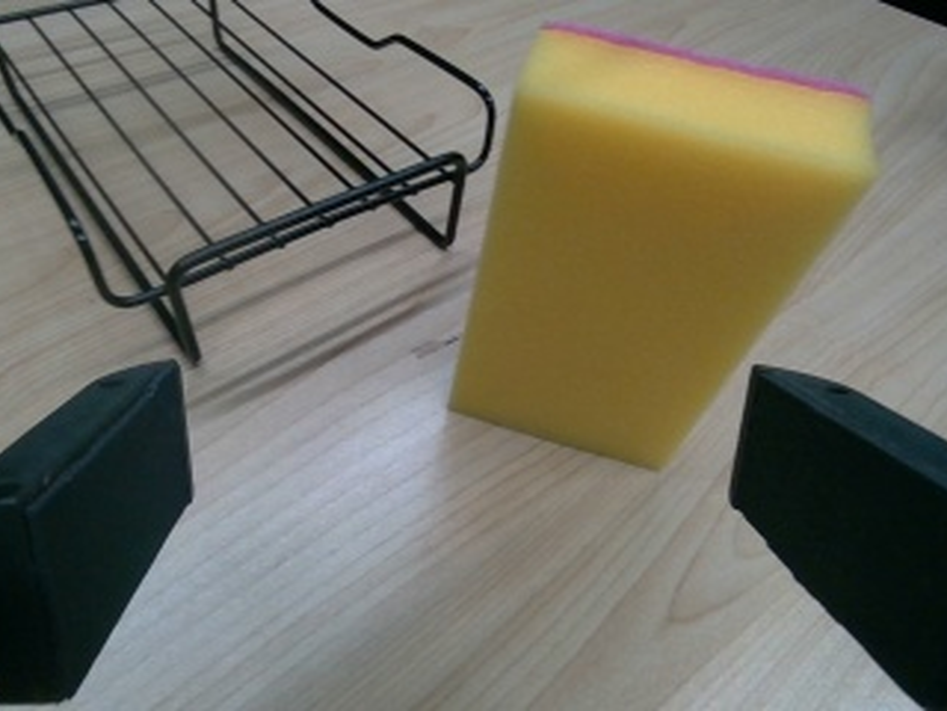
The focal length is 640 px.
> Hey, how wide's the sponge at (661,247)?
67 mm
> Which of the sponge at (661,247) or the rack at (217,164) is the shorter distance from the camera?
the sponge
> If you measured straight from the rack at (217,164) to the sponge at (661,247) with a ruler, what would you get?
204 mm
